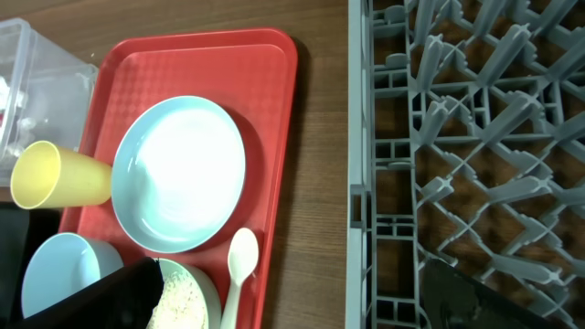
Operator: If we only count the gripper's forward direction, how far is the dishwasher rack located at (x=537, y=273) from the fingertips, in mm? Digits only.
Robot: 62
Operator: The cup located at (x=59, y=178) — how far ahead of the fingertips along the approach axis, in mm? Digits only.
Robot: 205
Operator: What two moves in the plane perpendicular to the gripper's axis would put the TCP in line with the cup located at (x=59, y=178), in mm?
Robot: 246 to the left; 73 down
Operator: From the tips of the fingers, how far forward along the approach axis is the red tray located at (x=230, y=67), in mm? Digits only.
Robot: 317
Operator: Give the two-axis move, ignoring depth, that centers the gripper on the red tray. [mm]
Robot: 76 to the left; 27 up
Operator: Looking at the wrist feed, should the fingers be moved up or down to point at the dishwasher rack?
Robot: down
